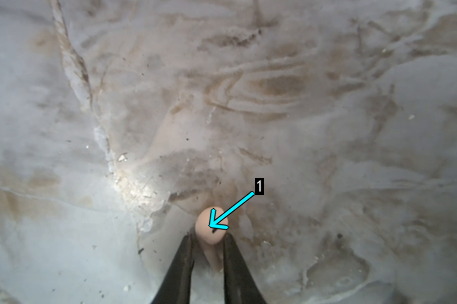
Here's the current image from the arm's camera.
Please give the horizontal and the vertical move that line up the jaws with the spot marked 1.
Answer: right by 0 cm, then up by 1 cm
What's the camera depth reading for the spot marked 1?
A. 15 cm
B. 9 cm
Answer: B.
